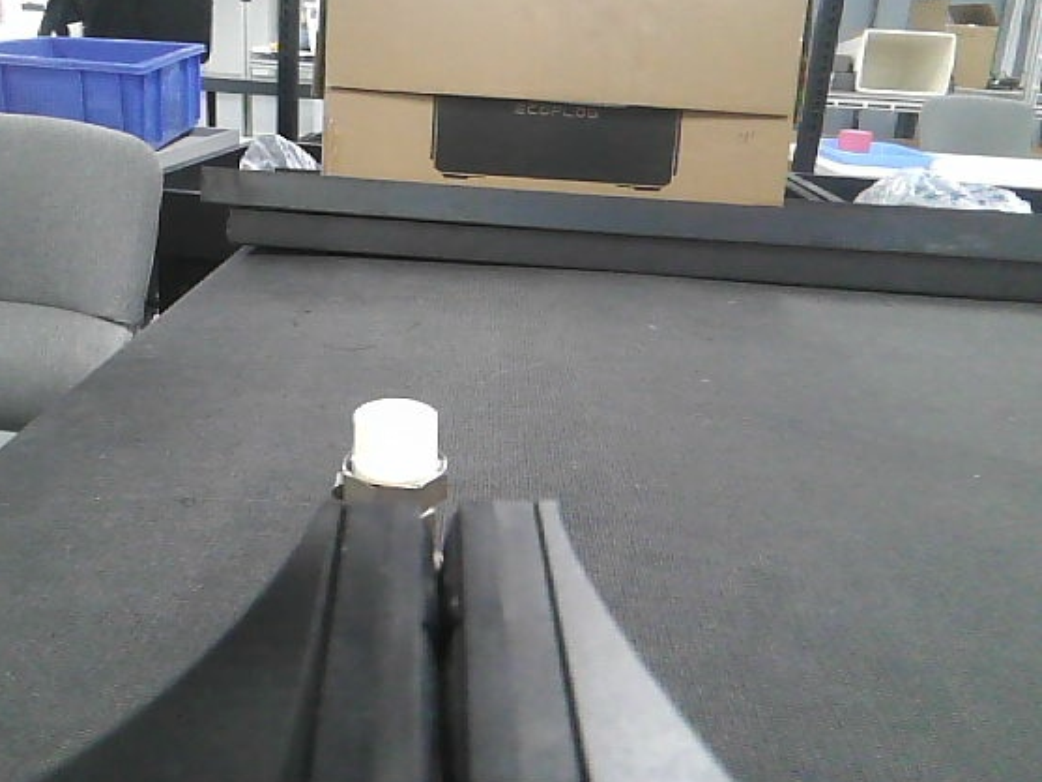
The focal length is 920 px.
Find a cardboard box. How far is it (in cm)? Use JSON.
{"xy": [567, 81], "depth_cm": 86.3}
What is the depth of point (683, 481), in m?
0.498
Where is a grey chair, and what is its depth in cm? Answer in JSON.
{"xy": [42, 264], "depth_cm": 102.8}
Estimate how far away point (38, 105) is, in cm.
129.0
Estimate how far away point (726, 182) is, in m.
0.888
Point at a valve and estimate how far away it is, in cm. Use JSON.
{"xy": [397, 438], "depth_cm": 38.5}
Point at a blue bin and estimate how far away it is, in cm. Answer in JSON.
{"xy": [79, 81], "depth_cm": 129.8}
